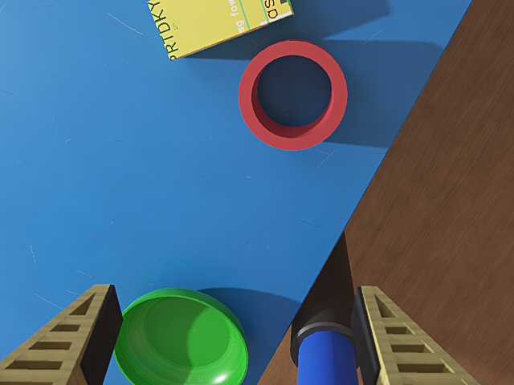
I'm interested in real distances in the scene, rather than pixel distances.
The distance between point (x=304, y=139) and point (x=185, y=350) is 13.1 inches.
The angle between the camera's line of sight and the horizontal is 68°.
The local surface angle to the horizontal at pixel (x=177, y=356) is 0°.
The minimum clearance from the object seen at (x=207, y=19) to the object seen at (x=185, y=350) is 10.1 inches.
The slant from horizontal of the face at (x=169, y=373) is 37°.
